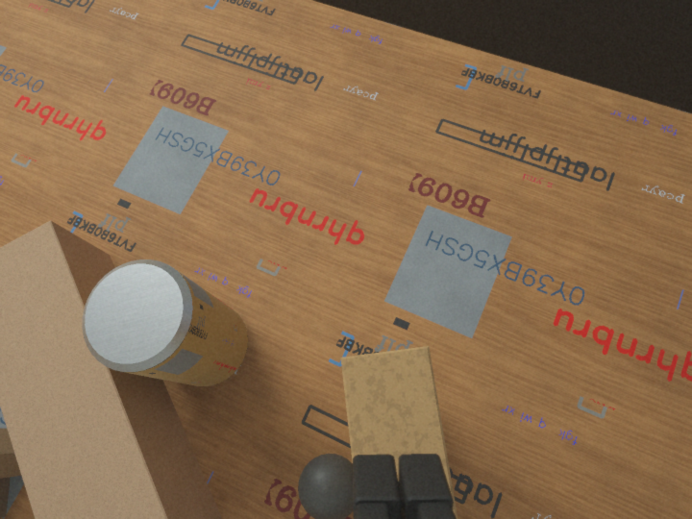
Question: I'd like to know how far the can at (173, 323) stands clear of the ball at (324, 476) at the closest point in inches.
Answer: 3.5

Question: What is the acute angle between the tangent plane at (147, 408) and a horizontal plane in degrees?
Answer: 90

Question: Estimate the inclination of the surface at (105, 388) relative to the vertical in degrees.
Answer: 90

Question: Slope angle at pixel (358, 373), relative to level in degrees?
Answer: 0

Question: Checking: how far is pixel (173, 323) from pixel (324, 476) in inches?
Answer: 5.5

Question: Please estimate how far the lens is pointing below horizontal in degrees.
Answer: 71

